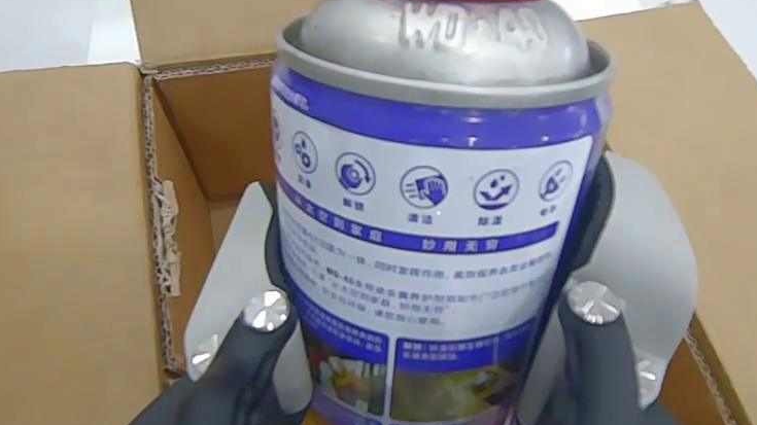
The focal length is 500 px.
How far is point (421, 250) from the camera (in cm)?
8.2
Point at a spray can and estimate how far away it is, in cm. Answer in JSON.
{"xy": [441, 103], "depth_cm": 7.3}
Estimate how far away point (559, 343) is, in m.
0.09
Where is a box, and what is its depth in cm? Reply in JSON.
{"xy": [34, 227], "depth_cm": 19.6}
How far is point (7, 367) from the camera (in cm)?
17.3
